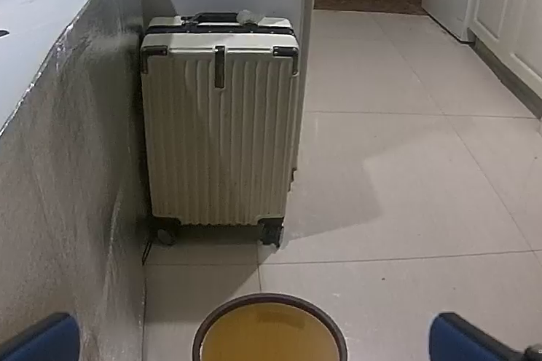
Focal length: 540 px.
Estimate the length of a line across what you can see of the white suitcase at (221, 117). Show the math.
Actual size ≈ 53.9 cm
Edge pixels: (221, 11), (221, 226)
Apparent size = 226 − 11 = 215 px
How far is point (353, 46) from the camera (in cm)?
258.7
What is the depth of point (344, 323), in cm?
122.3
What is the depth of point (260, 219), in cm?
139.1
